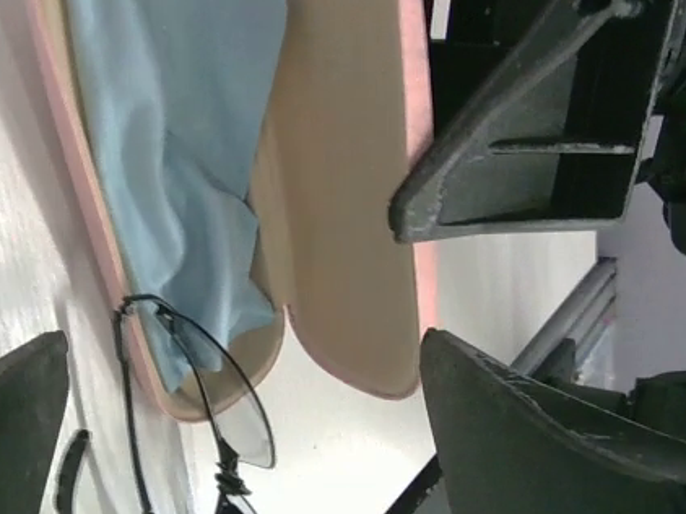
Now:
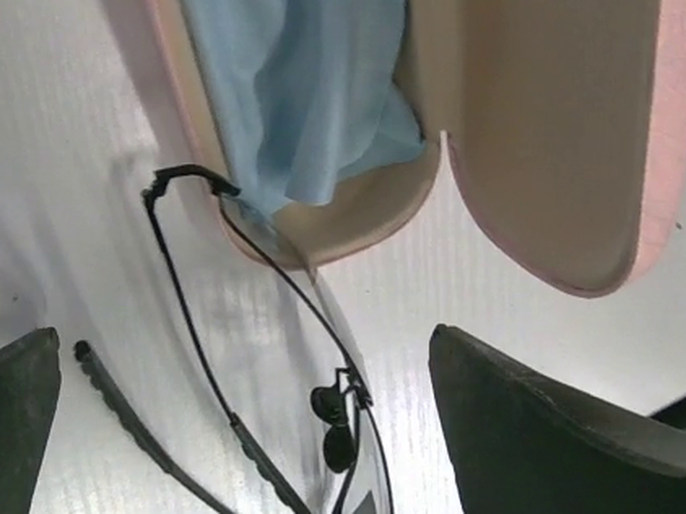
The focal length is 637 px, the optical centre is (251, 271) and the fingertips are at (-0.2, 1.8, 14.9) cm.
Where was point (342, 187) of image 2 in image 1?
[228, 349]
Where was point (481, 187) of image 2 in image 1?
[313, 336]
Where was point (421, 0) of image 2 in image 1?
[266, 228]
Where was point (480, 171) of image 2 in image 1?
[311, 325]
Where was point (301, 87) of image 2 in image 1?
[198, 284]
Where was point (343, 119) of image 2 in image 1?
[229, 304]
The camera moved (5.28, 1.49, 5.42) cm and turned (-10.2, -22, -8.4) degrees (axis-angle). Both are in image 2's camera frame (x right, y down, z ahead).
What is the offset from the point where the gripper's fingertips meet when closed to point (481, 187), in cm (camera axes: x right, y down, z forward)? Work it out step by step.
Same point in image 1: (313, 336)
Lens distortion: small
Without the rotation = (313, 336) rotated by (10.2, 22, 8.4) degrees = (579, 251)
Parallax in x = 579 - 481 = 98 px
Pixels from centre = 579 - 251 = 328 px
Depth = (focal length * move right - pixels from centre * move ahead) / parallax = (637 * 5.28 - 328 * 5.42) / 98 = (3363.36 - 1777.76) / 98 = 1585.6 / 98 = 16.2 cm
Right of the camera = (x - centre x) * depth / focal length = (481 - 251) * 16.2 / 637 = 5.8 cm
Down from the camera = (y - centre y) * depth / focal length = (187 - 271) * 16.2 / 637 = -2.1 cm
Offset = (right, down, depth) - fingertips = (5.8, -2.1, 16.2) - (-0.2, 1.8, 14.9) = (6.0, -3.9, 1.3) cm
If I closed now, would that point be between the fingertips? no
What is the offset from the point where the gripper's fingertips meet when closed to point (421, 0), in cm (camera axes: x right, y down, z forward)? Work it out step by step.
Same point in image 1: (266, 228)
Lens distortion: small
Without the rotation = (266, 228) rotated by (10.2, 22, 8.4) degrees = (547, 124)
Parallax in x = 547 - 421 = 126 px
Pixels from centre = 547 - 251 = 296 px
Depth = (focal length * move right - pixels from centre * move ahead) / parallax = (637 * 5.28 - 296 * 5.42) / 126 = (3363.36 - 1604.32) / 126 = 1759.04 / 126 = 14.0 cm
Right of the camera = (x - centre x) * depth / focal length = (421 - 251) * 14.0 / 637 = 3.7 cm
Down from the camera = (y - centre y) * depth / focal length = (0 - 271) * 14.0 / 637 = -6.0 cm
Offset = (right, down, depth) - fingertips = (3.7, -6.0, 14.0) - (-0.2, 1.8, 14.9) = (3.9, -7.8, -0.9) cm
If I closed now, would that point be between the fingertips? no
